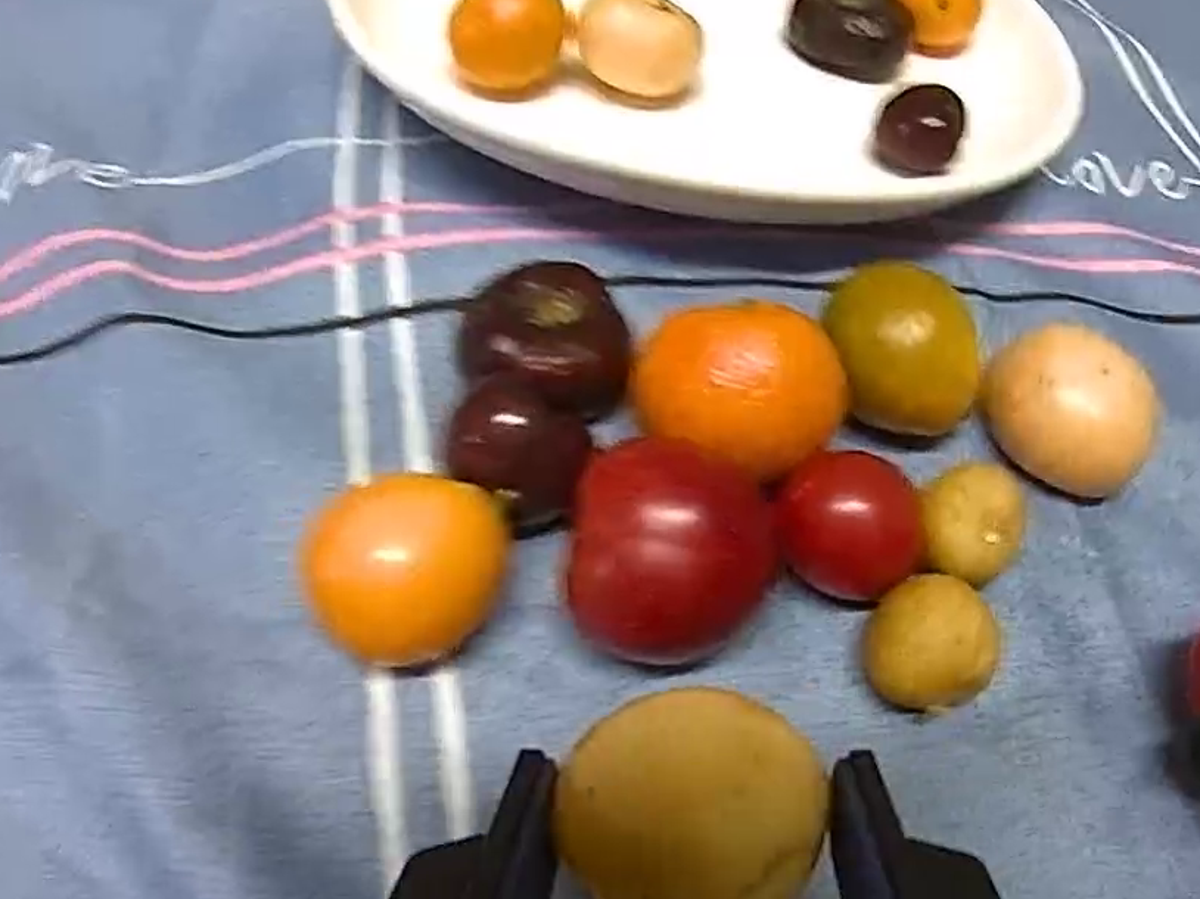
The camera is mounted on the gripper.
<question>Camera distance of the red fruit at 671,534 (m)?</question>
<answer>Approx. 0.155 metres</answer>
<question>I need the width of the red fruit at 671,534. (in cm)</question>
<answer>Approx. 3.8 centimetres</answer>
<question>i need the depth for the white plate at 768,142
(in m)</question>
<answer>Approx. 0.254 metres</answer>
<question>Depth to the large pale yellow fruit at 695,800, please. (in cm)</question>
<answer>Approx. 10.6 centimetres</answer>
